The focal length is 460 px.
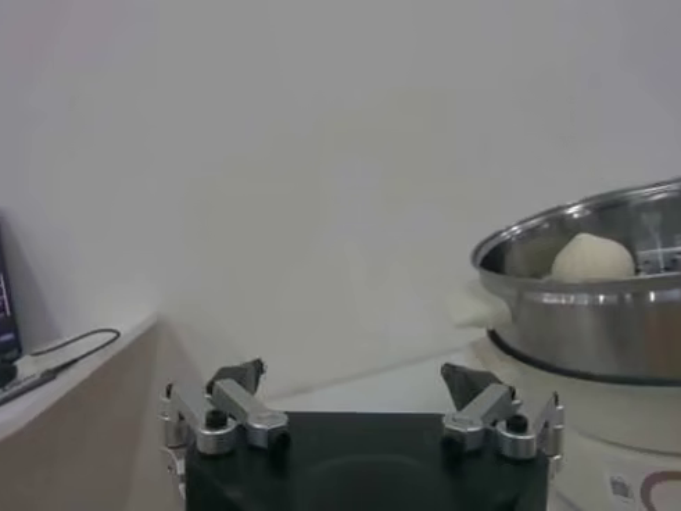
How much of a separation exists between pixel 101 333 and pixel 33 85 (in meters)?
0.42

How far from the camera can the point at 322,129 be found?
709 mm

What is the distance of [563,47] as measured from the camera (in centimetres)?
65.6

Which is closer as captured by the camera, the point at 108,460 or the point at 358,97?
the point at 358,97

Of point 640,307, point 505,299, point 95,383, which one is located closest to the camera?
point 640,307

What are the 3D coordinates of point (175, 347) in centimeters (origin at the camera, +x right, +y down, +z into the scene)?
(-28.6, 15.9, 78.6)

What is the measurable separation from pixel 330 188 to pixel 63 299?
0.51 metres

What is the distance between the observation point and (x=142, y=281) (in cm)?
77.1

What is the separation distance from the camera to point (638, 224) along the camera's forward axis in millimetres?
485

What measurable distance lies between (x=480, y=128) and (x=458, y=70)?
92mm

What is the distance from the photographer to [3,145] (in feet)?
2.47

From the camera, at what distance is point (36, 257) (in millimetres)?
779

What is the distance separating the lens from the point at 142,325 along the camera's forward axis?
0.73 m

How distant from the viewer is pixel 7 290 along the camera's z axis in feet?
2.46

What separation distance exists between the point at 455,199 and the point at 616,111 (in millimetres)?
258

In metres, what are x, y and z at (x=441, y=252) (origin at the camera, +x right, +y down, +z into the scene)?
(0.160, -0.006, 0.723)

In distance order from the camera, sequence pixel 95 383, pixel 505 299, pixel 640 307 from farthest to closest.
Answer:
1. pixel 95 383
2. pixel 505 299
3. pixel 640 307

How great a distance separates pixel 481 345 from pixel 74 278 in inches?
27.11

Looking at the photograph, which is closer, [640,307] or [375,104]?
[640,307]

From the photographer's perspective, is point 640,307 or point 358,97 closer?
point 640,307

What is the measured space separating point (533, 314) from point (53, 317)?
794mm

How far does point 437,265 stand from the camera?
0.73 meters

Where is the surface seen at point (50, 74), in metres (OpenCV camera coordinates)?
(-0.471, -0.294, 0.730)
